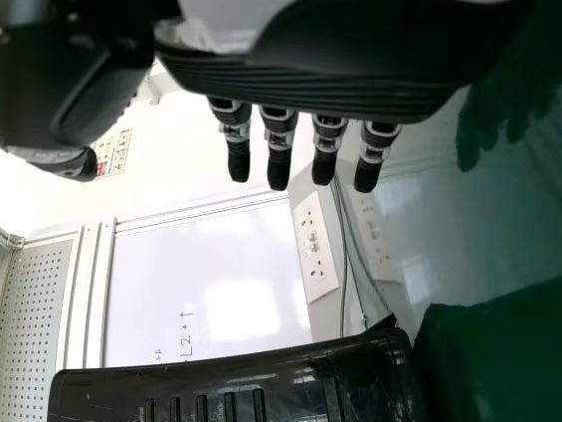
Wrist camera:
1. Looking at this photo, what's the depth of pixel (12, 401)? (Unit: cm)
Roughly 78.0 centimetres
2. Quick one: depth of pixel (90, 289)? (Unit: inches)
Roughly 38.4 inches
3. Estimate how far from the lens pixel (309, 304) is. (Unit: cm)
Roughly 81.3 centimetres
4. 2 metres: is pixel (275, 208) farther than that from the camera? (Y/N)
N
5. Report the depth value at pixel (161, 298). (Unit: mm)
Roughly 920 millimetres
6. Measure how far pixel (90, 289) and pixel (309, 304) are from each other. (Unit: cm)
Roughly 64.5 centimetres
